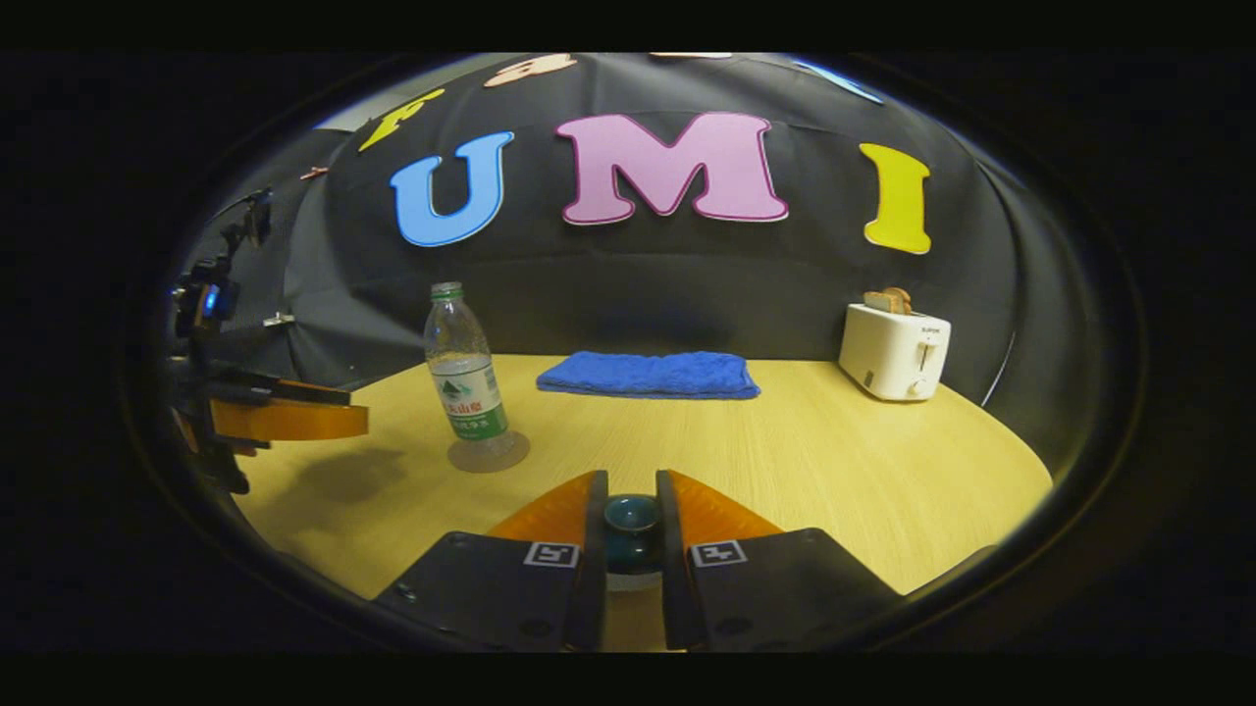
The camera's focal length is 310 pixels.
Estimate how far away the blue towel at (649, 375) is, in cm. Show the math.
True size ≈ 35.7 cm
Edge pixels: (543, 374), (749, 376)
Apparent size = sqrt((749 - 543)^2 + (376 - 374)^2) = 206 px
Distance = focal length * true size / apparent size = 310 * 35.7 / 206 = 53.7 cm
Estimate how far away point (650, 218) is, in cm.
49.9
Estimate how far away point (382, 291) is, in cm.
65.8
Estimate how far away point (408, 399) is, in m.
0.478
